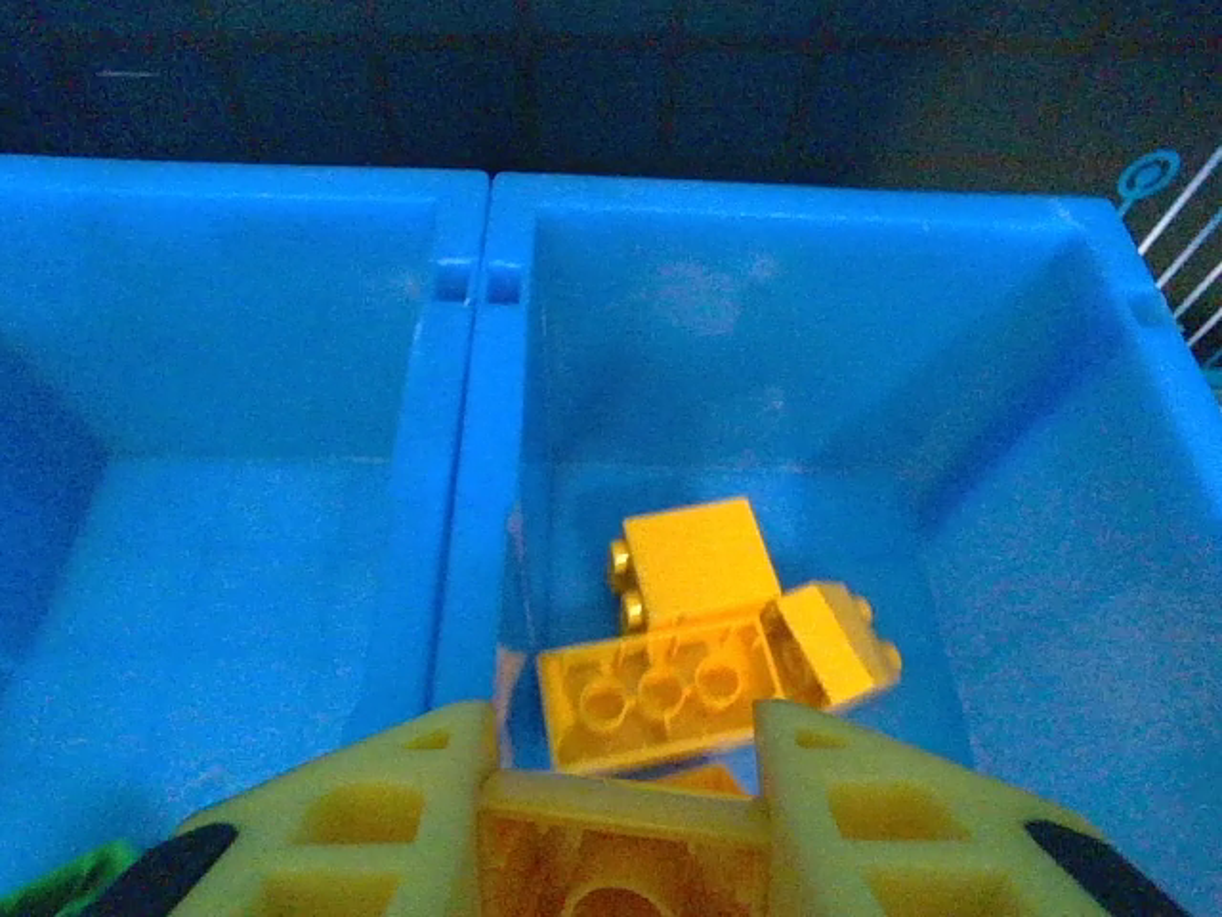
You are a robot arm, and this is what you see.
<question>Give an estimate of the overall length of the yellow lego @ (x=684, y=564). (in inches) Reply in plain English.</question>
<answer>Measured along its longest side, the yellow lego @ (x=684, y=564) is about 1.8 inches.</answer>
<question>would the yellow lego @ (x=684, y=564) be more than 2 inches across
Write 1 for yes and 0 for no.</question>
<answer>0</answer>
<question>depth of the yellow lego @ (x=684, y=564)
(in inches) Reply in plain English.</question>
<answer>The range from the camera to the yellow lego @ (x=684, y=564) is 8.3 inches.</answer>
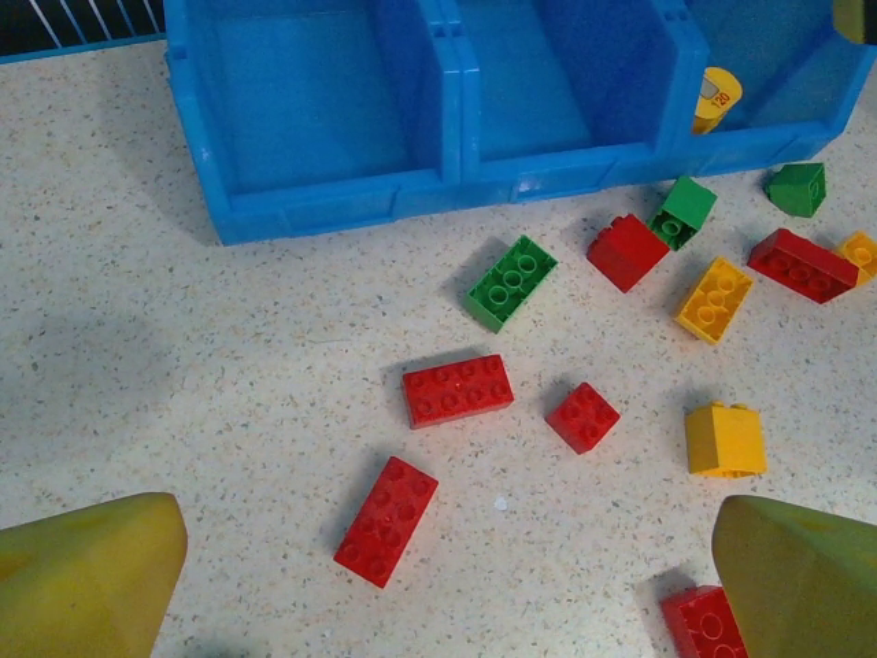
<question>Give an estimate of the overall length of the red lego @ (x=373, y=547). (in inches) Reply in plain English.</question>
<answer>Measured along its longest side, the red lego @ (x=373, y=547) is about 2.5 inches.</answer>
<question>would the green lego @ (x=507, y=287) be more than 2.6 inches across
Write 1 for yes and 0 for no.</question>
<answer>0</answer>
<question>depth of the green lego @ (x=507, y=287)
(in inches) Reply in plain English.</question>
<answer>The range from the camera to the green lego @ (x=507, y=287) is 13.8 inches.</answer>
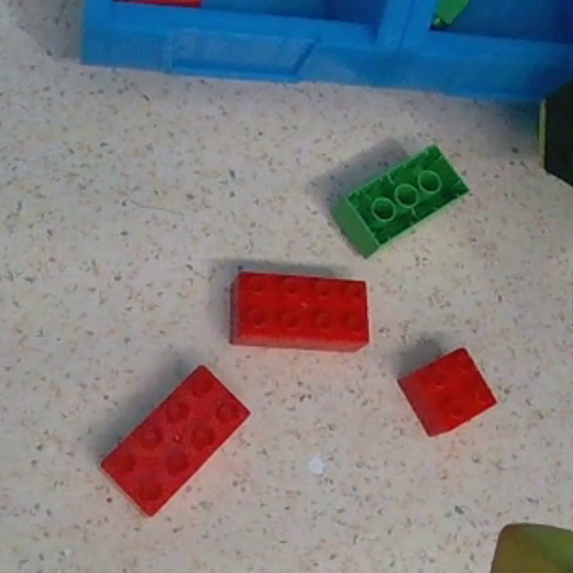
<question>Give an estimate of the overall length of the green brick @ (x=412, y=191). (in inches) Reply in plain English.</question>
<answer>Measured along its longest side, the green brick @ (x=412, y=191) is about 2.7 inches.</answer>
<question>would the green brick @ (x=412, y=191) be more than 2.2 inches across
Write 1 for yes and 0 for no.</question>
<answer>0</answer>
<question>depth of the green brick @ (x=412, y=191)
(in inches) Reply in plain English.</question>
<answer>The range from the camera to the green brick @ (x=412, y=191) is 14.7 inches.</answer>
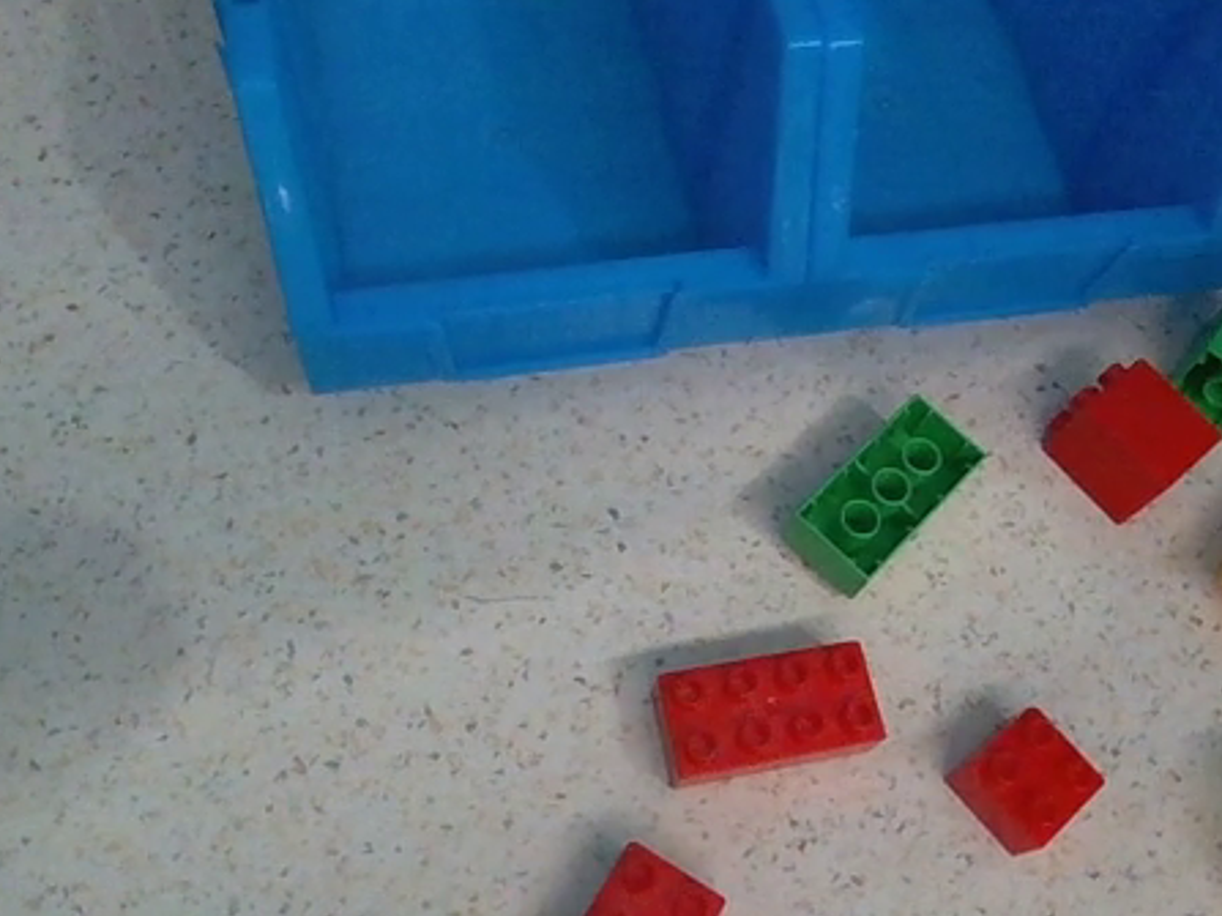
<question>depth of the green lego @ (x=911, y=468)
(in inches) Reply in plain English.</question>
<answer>The range from the camera to the green lego @ (x=911, y=468) is 13.5 inches.</answer>
